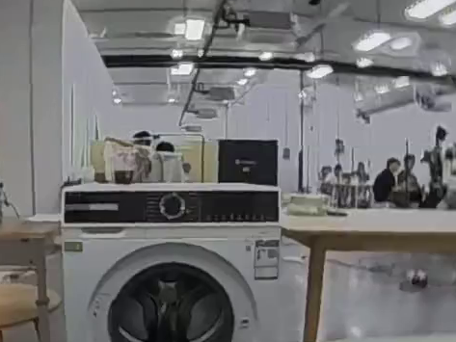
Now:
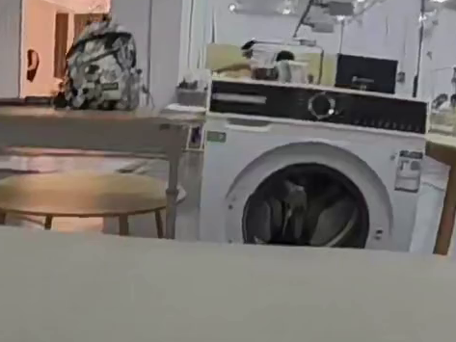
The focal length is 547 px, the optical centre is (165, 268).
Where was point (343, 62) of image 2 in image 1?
[224, 147]
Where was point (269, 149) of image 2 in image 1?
[126, 254]
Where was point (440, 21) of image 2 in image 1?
[318, 96]
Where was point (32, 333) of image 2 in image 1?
out of view
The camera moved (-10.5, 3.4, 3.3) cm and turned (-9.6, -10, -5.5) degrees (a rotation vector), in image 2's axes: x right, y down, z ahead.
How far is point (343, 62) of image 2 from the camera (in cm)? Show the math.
Same point in image 1: (224, 147)
Lens distortion: too large to triangulate
Estimated depth ≈ 728.7 cm
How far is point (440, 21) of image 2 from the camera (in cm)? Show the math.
Same point in image 1: (318, 96)
Lens distortion: too large to triangulate
Estimated depth ≈ 702.8 cm
